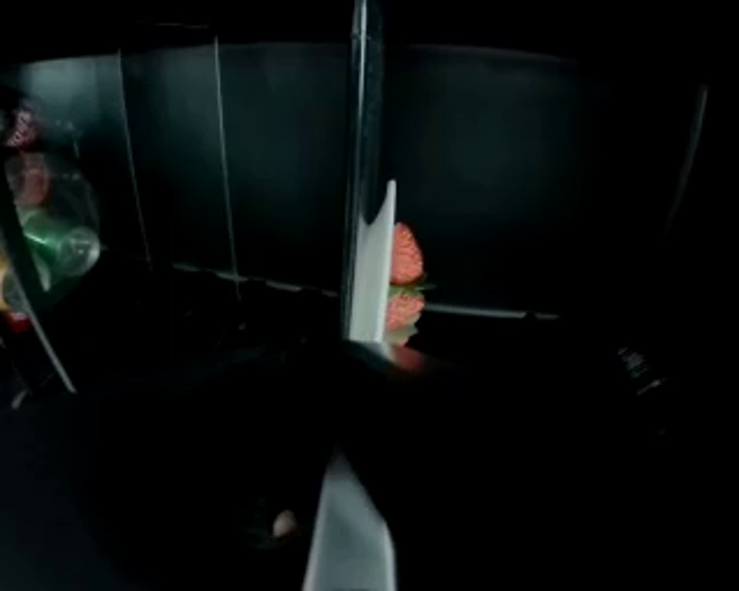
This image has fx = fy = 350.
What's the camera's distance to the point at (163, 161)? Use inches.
about 11.5 inches
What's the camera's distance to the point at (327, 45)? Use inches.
about 8.5 inches
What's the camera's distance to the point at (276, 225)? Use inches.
about 12.9 inches
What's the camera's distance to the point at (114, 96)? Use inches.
about 9.8 inches
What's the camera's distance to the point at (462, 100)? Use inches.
about 9.7 inches
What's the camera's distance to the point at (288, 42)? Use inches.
about 8.5 inches
